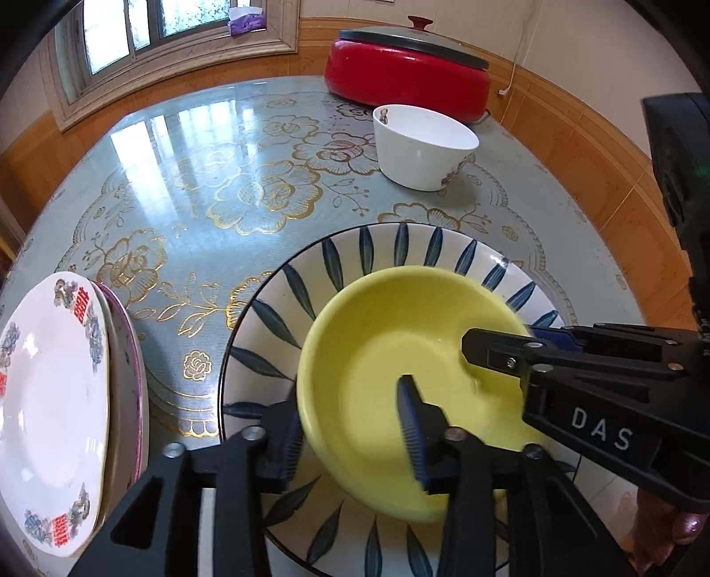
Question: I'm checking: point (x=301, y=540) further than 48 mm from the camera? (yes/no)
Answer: yes

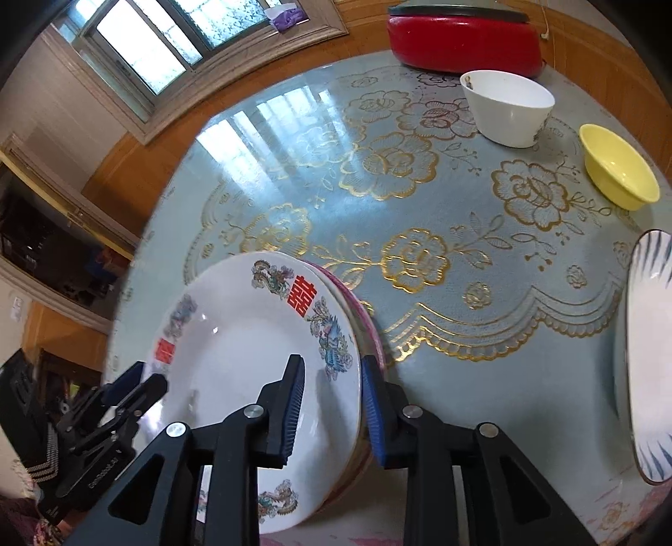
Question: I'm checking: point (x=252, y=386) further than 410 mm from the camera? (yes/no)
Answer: no

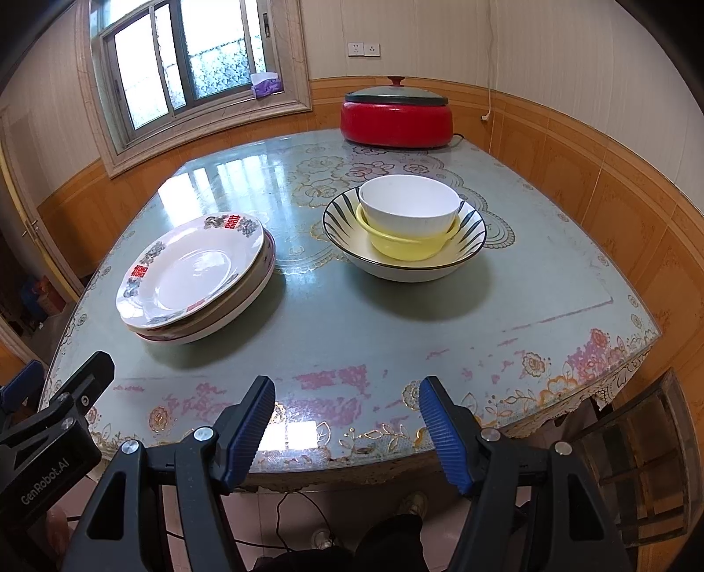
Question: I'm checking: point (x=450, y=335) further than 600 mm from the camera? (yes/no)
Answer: no

